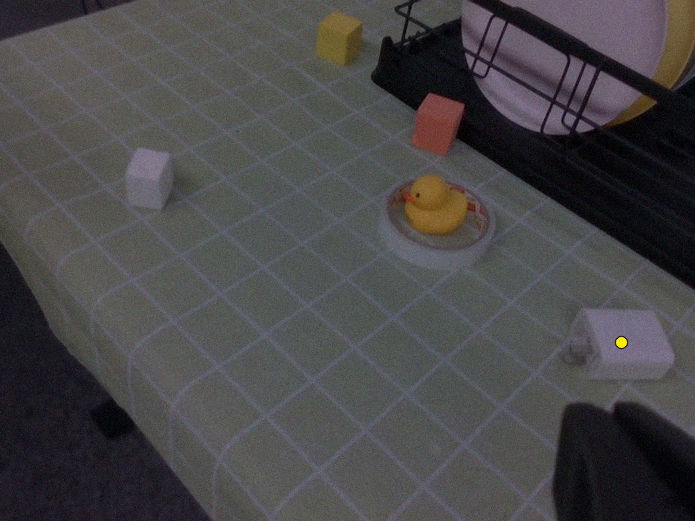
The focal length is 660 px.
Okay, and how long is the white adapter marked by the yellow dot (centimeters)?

6.8

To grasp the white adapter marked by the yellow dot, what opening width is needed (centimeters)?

4.8

